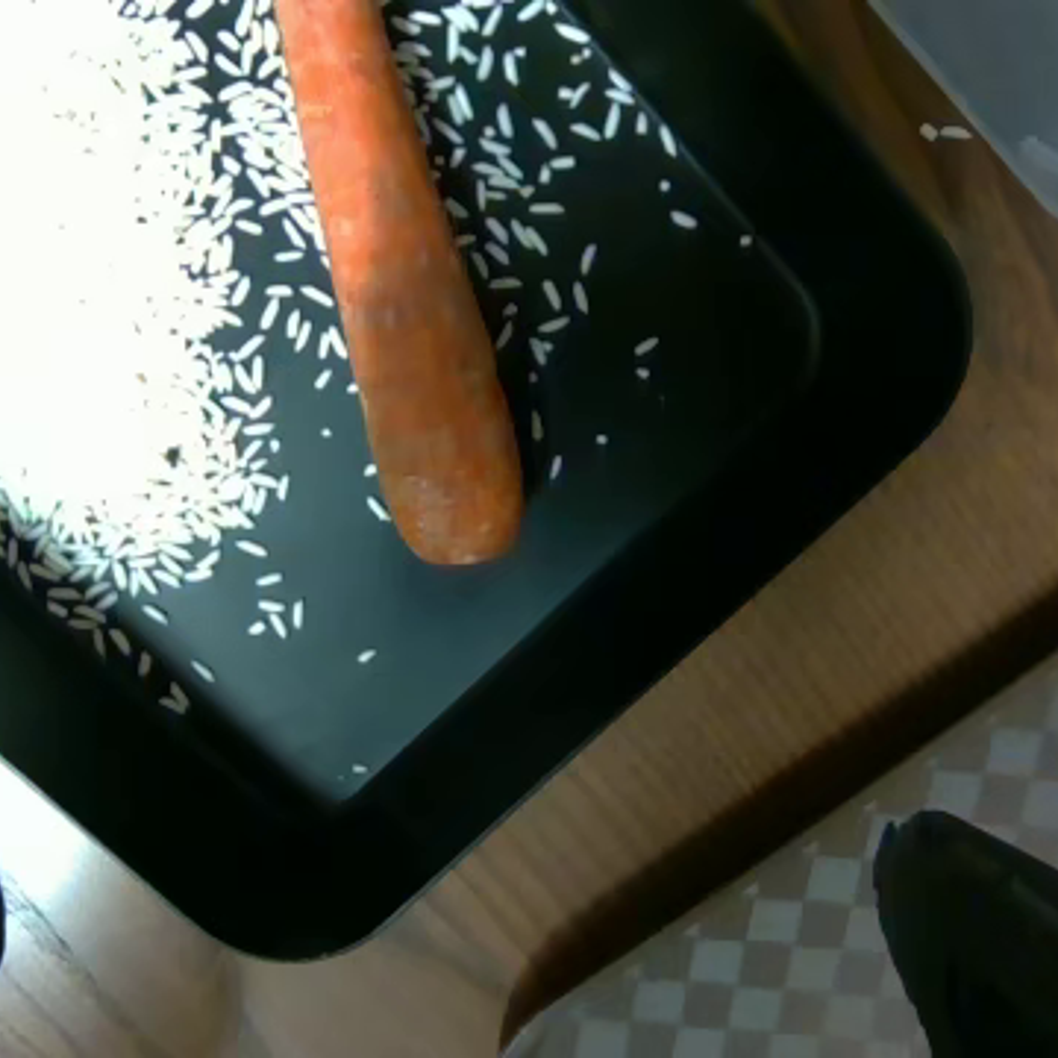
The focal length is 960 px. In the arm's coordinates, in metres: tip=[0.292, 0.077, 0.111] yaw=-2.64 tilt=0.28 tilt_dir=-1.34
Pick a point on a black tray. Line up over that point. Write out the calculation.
Black tray: pixel (221, 792)
Going straight down, the gripper lands at: (388, 583)
Gap right in the picture ≈ -0.038 m
Gap up in the picture ≈ -0.048 m
Picture right, in the arm's axes = (cos(yaw), sin(yaw)) = (cos(-2.64), sin(-2.64)) = (-0.877, -0.481)
Picture up, in the arm's axes = (-sin(yaw), cos(yaw)) = (0.481, -0.877)
Move = gap right × picture right + gap up × picture up = -0.038 × (-0.877, -0.481) + (-0.048) × (0.481, -0.877) = (0.010, 0.060) m
New position = tip + move = (0.292, 0.077) + (0.010, 0.060) = (0.302, 0.137) m
Distance to move = √(0.010² + 0.060²) = 0.061 m
Already lined up (within 0.02 m)? 0.061 ≥ 0.02, so no
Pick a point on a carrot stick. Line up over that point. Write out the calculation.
Carrot stick: pixel (421, 357)
Going straight down, the gripper lands at: (388, 583)
Gap right in the picture ≈ 0.005 m
Gap up in the picture ≈ 0.049 m
Picture right, in the arm's axes = (cos(yaw), sin(yaw)) = (cos(-2.64), sin(-2.64)) = (-0.877, -0.481)
Picture up, in the arm's axes = (-sin(yaw), cos(yaw)) = (0.481, -0.877)
Move = gap right × picture right + gap up × picture up = 0.005 × (-0.877, -0.481) + 0.049 × (0.481, -0.877) = (0.019, -0.045) m
New position = tip + move = (0.292, 0.077) + (0.019, -0.045) = (0.311, 0.032) m
Distance to move = √(0.019² + (-0.045)²) = 0.049 m
Already lined up (within 0.02 m)? 0.049 ≥ 0.02, so no
